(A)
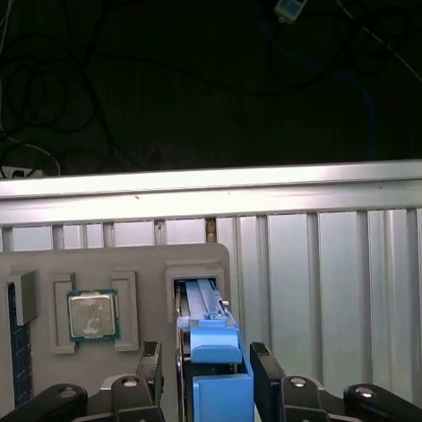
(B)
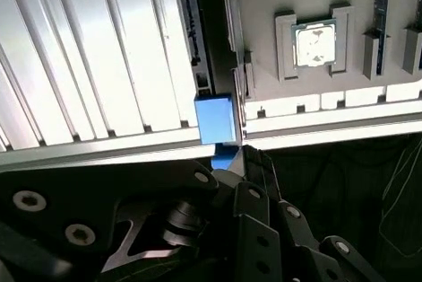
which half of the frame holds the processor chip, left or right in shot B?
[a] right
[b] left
a
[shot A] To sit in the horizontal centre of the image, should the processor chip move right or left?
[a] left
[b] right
b
